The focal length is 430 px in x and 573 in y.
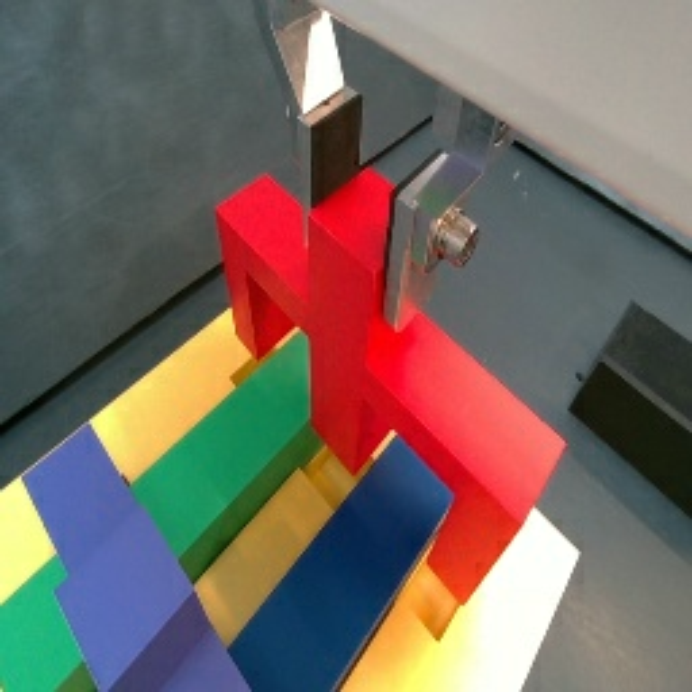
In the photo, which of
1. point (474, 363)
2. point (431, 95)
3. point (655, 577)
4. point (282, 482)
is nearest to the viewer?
point (474, 363)

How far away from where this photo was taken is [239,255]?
0.191 m

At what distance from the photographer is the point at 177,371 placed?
10.21 inches

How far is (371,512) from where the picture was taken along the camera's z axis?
0.195m

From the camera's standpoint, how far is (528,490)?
131mm

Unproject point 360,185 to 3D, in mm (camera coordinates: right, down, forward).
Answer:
(8, -43, 148)

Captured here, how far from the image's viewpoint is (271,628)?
168 millimetres

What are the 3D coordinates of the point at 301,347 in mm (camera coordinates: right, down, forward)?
(-21, -1, 240)

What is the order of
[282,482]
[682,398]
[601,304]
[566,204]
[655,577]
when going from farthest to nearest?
[566,204] > [601,304] > [682,398] > [655,577] > [282,482]

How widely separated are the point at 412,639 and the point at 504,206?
0.372 meters

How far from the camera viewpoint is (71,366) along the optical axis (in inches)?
12.16

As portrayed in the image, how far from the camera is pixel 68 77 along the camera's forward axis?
306mm

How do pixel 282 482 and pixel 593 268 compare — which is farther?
pixel 593 268

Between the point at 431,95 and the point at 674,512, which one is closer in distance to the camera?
the point at 674,512

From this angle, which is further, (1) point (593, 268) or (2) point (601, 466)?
(1) point (593, 268)

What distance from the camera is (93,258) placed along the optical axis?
31.6 cm

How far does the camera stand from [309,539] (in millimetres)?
215

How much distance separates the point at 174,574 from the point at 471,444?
0.100 metres

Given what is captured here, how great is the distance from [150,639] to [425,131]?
20.00 inches

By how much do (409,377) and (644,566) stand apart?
0.782 ft

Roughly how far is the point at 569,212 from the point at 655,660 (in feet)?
1.109

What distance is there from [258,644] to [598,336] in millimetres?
350

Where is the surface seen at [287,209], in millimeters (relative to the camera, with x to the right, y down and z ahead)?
(-23, -47, 192)
